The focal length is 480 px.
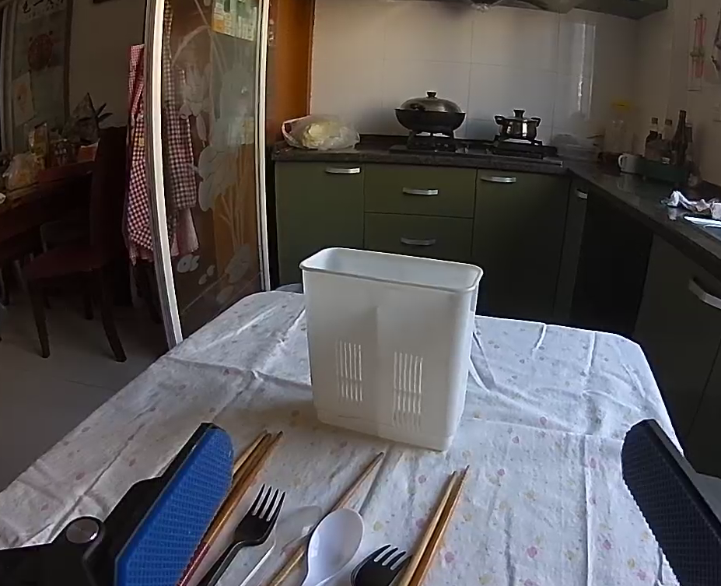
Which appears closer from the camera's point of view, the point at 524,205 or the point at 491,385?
the point at 491,385

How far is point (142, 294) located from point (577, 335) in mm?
2322

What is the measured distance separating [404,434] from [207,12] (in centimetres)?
149.7

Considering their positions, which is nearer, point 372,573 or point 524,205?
point 372,573

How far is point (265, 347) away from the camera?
60.1 centimetres

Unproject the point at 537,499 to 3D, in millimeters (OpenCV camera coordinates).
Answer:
(141, 171, 349)

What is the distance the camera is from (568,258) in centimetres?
187.8

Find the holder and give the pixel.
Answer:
(391, 345)

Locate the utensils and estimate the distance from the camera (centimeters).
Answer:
(309, 571), 29.1 centimeters

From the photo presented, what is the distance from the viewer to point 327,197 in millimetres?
2083

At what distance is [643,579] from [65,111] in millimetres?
3697

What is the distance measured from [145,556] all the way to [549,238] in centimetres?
210.1

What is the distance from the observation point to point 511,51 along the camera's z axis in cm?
218.7

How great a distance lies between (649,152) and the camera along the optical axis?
172.7 cm

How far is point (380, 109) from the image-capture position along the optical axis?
2.414 meters

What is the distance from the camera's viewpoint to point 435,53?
2259 mm

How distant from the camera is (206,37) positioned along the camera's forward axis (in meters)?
1.367

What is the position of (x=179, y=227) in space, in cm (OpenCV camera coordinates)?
(-56.5, -20.0, 140.5)

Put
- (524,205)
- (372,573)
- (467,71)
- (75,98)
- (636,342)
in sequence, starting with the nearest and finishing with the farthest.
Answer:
(372,573) < (636,342) < (524,205) < (467,71) < (75,98)
